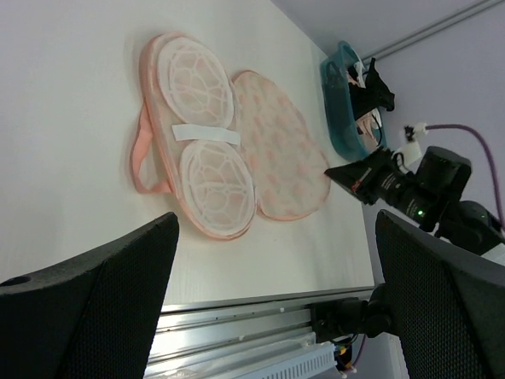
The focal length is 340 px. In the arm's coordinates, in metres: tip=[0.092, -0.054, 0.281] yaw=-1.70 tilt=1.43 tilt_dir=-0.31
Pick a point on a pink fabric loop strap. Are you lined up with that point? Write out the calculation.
Pink fabric loop strap: pixel (145, 136)
Spot straight below the gripper: (34, 280)
Gap right in the image ≈ 0.070 m
Gap up in the image ≈ 0.188 m
Image right, in the arm's axes = (cos(yaw), sin(yaw)) = (cos(-1.70), sin(-1.70)) = (-0.129, -0.992)
Image up, in the arm's axes = (-sin(yaw), cos(yaw)) = (0.992, -0.129)
Move = gap right × image right + gap up × image up = 0.070 × (-0.129, -0.992) + 0.188 × (0.992, -0.129) = (0.177, -0.094) m
New position = tip + move = (0.092, -0.054) + (0.177, -0.094) = (0.269, -0.148) m
Length of the move = √(0.177² + (-0.094)²) = 0.200 m
Lined up (within 0.02 m)? 0.200 ≥ 0.02, so no
